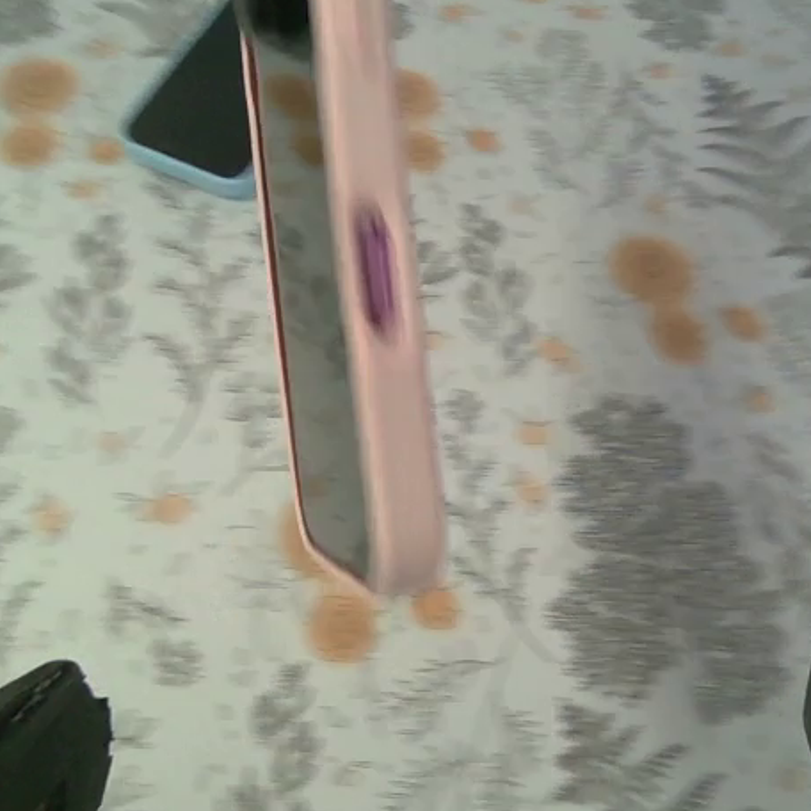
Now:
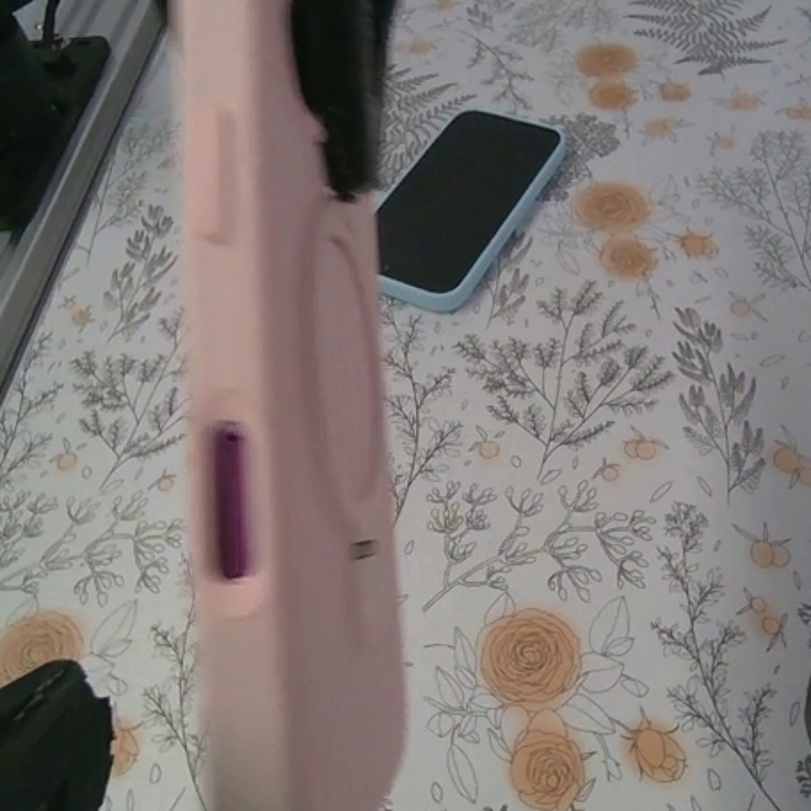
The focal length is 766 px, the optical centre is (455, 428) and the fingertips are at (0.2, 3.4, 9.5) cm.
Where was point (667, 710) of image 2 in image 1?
[447, 570]
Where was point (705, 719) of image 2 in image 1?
[478, 575]
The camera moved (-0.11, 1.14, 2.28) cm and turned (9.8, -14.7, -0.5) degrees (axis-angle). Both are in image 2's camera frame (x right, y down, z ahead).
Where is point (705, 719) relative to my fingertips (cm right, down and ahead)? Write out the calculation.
In image 1: (478, 575)
Lens distortion: small, but the point shifts too little to triangulate reliably
Estimated depth ~ 27.6 cm
Right of the camera = (x - centre x) * depth / focal length = (705 - 455) * 27.6 / 766 = 9.0 cm
Down from the camera = (y - centre y) * depth / focal length = (719 - 428) * 27.6 / 766 = 10.5 cm
Offset = (right, down, depth) - fingertips = (9.0, 10.5, 27.6) - (0.2, 3.4, 9.5) = (8.8, 7.1, 18.1) cm
Would closing now pinch that exact spot? no
